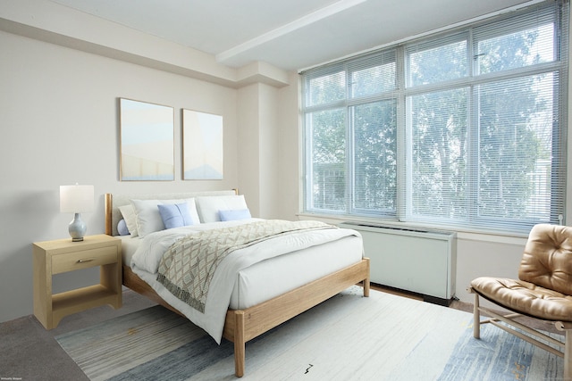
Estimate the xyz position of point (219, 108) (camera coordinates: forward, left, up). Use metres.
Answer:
(4.66, 0.95, 1.18)

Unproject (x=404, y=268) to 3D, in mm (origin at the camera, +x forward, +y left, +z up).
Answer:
(3518, -1282, -841)

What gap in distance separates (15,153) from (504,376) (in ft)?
13.7

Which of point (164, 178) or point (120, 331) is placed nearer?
point (120, 331)

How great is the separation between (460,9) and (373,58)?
113 centimetres

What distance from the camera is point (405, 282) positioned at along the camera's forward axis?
11.5 feet

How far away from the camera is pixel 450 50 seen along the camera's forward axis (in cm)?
345

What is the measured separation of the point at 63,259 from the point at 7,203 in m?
0.80

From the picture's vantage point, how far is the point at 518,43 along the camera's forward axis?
9.96ft

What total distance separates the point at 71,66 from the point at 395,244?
12.6 feet

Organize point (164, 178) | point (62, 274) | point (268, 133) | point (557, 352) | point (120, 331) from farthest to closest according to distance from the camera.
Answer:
point (268, 133) → point (164, 178) → point (62, 274) → point (120, 331) → point (557, 352)

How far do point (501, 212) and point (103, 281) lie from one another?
158 inches

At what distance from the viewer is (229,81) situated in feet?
14.9

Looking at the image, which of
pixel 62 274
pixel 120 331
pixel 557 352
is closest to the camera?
pixel 557 352

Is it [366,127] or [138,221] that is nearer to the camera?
[138,221]

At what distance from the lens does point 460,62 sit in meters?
3.37

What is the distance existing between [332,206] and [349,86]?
5.34 feet

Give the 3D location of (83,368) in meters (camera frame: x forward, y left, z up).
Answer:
(2.09, 1.30, -1.15)

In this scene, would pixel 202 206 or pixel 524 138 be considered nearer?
pixel 524 138

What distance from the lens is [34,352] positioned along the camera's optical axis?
2324 mm

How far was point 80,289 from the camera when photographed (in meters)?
3.16

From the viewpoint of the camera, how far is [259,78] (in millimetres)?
4438

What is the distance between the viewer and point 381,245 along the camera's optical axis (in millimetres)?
3693
